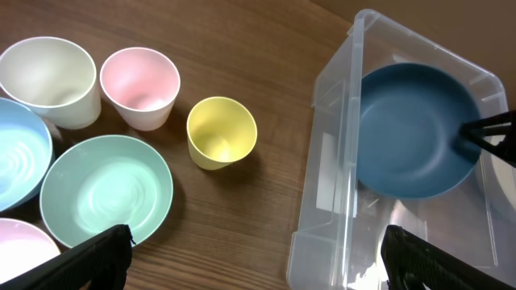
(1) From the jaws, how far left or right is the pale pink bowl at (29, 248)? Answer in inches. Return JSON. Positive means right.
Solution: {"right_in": -9.0}
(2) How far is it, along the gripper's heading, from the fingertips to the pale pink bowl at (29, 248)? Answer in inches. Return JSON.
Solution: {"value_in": 4.5}
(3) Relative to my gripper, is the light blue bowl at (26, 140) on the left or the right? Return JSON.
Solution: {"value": "left"}
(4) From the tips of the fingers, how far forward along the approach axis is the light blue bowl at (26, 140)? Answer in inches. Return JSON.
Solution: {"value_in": 7.5}
